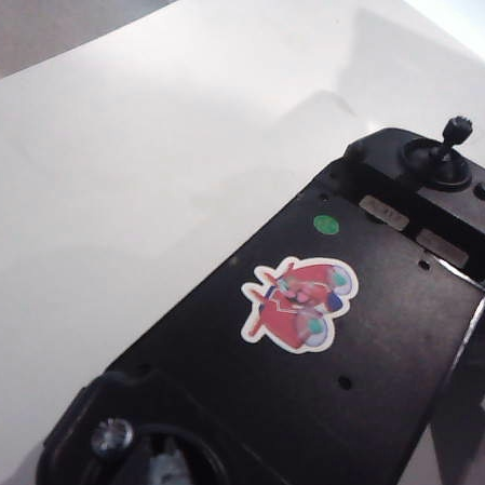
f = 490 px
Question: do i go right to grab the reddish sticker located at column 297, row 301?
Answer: Yes.

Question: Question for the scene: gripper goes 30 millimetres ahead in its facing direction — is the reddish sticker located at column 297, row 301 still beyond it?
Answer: Yes.

